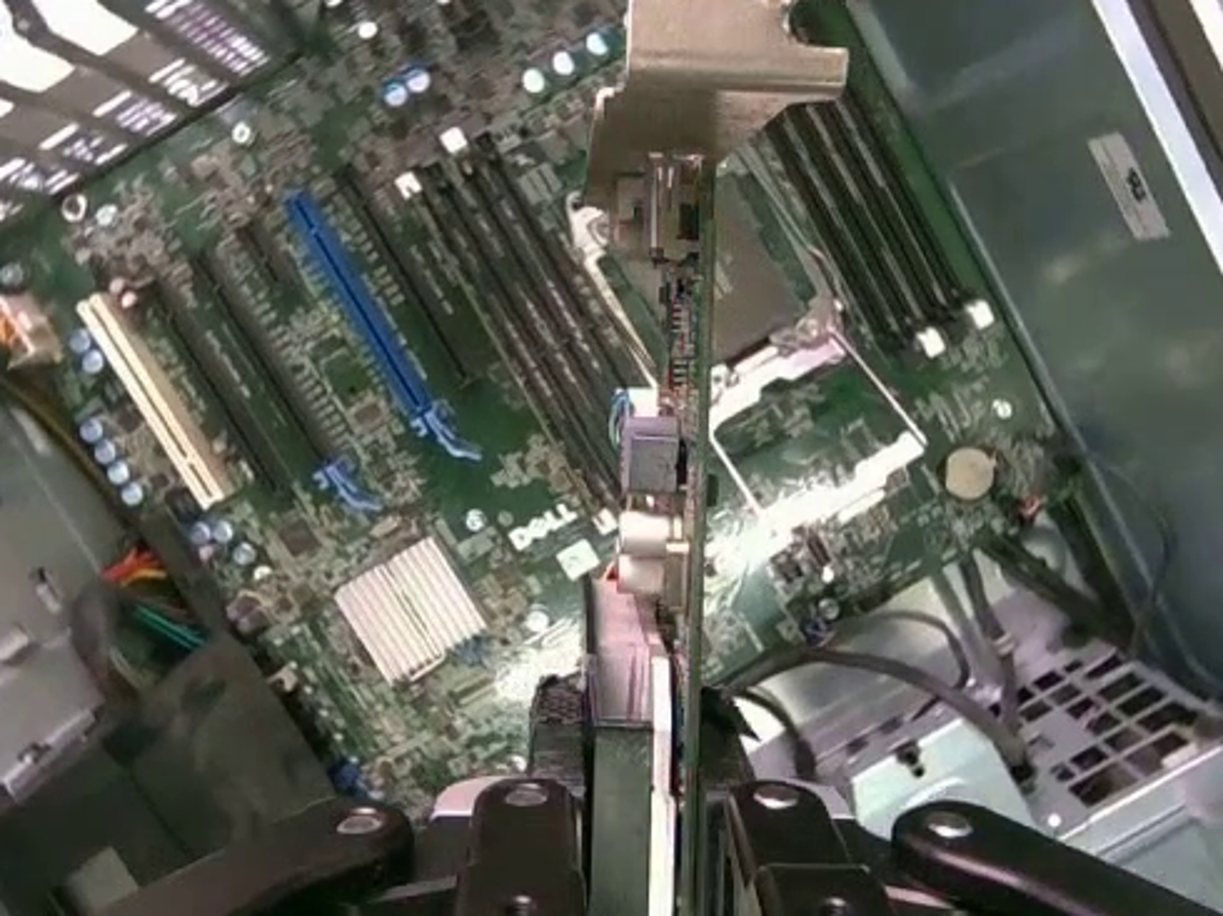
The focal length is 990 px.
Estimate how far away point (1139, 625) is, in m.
0.376
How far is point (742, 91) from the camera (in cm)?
11.0
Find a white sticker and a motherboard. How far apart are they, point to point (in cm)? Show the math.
White sticker: pixel (1111, 151), depth ≈ 25.3 cm
Motherboard: pixel (355, 333), depth ≈ 36.4 cm
Gap across the image ≈ 22.4 cm
Depth gap = 36.4 - 25.3 = 11.1 cm
Total distance = √(gap across the image² + depth gap²) = √(22.4² + 11.1²) = 25.0 cm
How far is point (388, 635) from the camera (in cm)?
37.1
